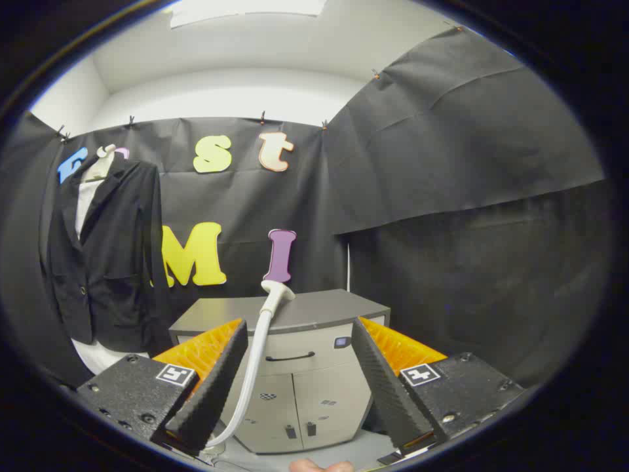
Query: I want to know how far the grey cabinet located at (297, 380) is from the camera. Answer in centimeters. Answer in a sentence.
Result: In this image, the depth of the grey cabinet located at (297, 380) is roughly 37.7 centimeters.
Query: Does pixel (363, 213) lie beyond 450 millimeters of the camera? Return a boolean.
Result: true
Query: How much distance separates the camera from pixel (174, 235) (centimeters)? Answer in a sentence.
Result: Along the camera's viewing axis, pixel (174, 235) is 78.6 centimeters out.
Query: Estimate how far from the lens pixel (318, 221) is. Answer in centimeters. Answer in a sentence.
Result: Looking through the camera, pixel (318, 221) is about 106.1 centimeters away.
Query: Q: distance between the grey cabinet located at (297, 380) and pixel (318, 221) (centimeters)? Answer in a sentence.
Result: Pixel (318, 221) lies at a distance from the grey cabinet located at (297, 380) of about 82.9 centimeters.
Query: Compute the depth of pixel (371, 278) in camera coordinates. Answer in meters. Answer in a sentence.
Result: Pixel (371, 278) sits 0.876 meters from the camera.
